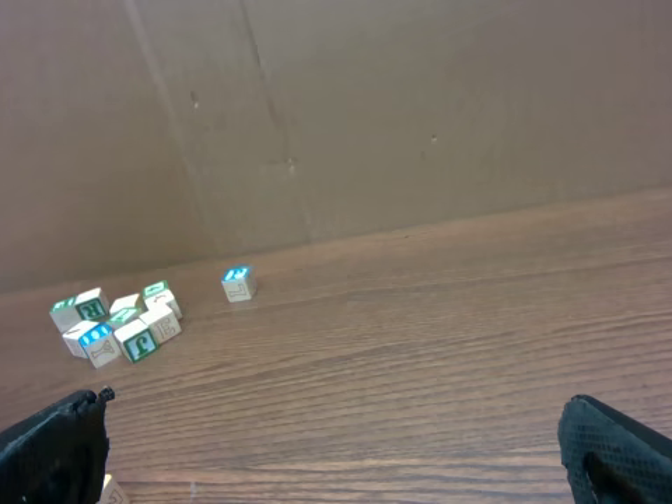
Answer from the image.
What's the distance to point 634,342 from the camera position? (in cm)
34.0
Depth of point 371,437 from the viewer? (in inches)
12.7
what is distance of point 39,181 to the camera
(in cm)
69.3
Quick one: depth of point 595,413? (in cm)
8.3
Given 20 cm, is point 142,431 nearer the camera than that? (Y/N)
N
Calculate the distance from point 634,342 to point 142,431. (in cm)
40.2
